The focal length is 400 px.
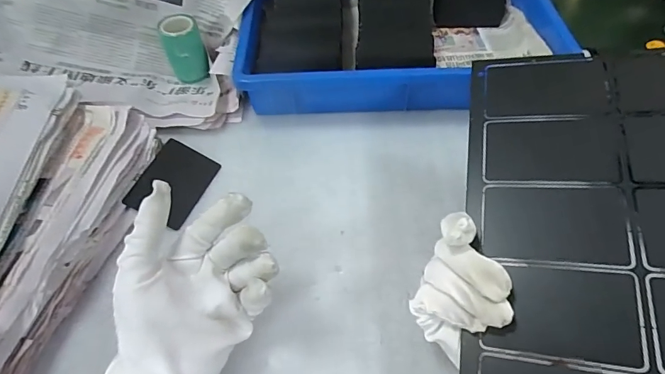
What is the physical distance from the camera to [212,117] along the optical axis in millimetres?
436

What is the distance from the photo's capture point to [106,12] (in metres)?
0.464

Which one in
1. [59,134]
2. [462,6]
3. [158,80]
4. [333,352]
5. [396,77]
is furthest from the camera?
[462,6]

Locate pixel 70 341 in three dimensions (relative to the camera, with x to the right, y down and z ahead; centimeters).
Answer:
(-20.4, 12.0, 30.9)

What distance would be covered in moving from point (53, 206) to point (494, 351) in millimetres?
350

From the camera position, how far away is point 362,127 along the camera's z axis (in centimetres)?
44.1

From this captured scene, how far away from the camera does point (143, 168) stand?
381mm

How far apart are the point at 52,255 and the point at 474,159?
337 mm

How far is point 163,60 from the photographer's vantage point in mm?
488

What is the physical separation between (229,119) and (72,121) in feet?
0.494

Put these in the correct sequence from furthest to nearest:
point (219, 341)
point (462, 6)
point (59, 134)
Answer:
point (462, 6), point (59, 134), point (219, 341)

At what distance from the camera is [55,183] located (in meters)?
0.332

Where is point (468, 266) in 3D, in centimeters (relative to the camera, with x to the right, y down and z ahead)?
(8.9, 5.2, 26.4)

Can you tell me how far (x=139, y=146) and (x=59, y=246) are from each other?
114mm

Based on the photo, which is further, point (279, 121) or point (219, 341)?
point (279, 121)

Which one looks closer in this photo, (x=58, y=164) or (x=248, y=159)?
(x=58, y=164)

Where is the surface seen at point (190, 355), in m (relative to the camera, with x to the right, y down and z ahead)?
(-0.091, 0.109, 0.257)

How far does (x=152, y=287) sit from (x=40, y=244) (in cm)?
12.6

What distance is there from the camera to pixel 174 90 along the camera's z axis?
46.7 centimetres

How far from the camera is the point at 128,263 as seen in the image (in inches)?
10.02

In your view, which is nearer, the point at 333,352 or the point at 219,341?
the point at 219,341

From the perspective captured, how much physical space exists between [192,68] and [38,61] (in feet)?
0.537

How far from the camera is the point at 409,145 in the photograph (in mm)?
428
